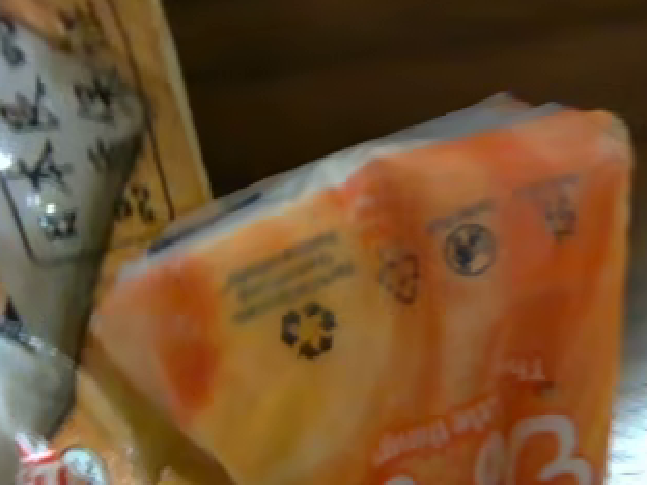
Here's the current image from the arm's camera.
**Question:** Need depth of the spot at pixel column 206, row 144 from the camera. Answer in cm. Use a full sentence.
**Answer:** The spot at pixel column 206, row 144 lies at roughly 9.6 centimeters from the camera.

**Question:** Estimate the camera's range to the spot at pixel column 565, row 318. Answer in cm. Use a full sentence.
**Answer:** From the lens, the spot at pixel column 565, row 318 is about 6.4 centimeters away.

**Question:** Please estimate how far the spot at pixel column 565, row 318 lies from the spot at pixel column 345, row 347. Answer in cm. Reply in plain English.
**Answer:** Straight-line distance, the spot at pixel column 565, row 318 to the spot at pixel column 345, row 347: 2.2 centimeters.

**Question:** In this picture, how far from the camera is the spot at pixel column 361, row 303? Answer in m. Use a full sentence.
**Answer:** The spot at pixel column 361, row 303 appears at a camera distance of 0.065 meters.

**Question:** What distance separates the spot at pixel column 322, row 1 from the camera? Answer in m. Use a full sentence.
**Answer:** The z-distance from the camera to the spot at pixel column 322, row 1 is 0.084 meters.

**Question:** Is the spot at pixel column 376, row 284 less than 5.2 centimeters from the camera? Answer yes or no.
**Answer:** no

